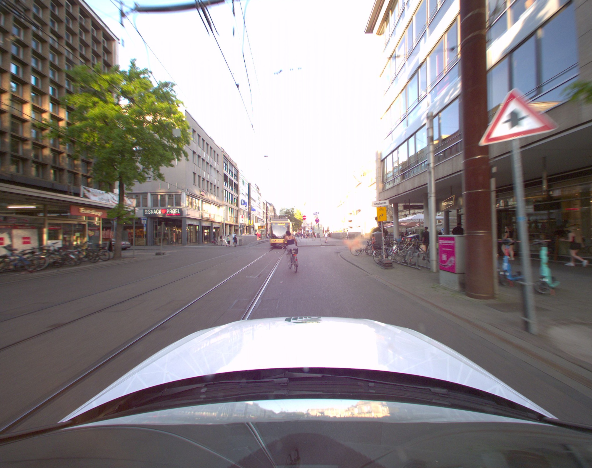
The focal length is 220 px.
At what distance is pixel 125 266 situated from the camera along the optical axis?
10879mm

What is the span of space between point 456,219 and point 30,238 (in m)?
46.9

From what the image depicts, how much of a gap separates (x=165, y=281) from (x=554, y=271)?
12.8m

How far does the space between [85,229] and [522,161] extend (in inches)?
997

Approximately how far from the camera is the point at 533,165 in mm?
8466

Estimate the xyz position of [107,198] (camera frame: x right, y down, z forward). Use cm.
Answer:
(-1380, -241, 1585)

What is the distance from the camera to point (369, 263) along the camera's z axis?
10975 millimetres

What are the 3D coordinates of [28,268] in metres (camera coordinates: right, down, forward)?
(-11.45, 1.49, 9.33)

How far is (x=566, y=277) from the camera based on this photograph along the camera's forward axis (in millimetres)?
6390

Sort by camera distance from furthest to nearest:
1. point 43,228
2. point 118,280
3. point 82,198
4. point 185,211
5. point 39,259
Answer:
point 185,211 > point 43,228 > point 82,198 > point 39,259 > point 118,280

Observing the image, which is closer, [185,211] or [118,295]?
[118,295]

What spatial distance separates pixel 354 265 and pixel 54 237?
21.0 metres

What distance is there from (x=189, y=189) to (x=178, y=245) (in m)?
7.96

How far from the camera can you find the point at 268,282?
288 inches

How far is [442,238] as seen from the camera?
626cm

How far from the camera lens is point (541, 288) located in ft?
16.6

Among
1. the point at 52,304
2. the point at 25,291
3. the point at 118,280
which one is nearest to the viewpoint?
the point at 52,304

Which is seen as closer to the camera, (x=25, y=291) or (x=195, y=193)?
(x=25, y=291)

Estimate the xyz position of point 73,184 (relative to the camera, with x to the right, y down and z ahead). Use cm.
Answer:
(-1542, -321, 1507)

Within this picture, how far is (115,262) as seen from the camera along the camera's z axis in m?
12.1

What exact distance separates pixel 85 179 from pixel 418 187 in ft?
73.5

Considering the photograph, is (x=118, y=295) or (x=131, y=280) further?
(x=131, y=280)

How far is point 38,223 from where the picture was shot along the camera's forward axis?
13652 mm
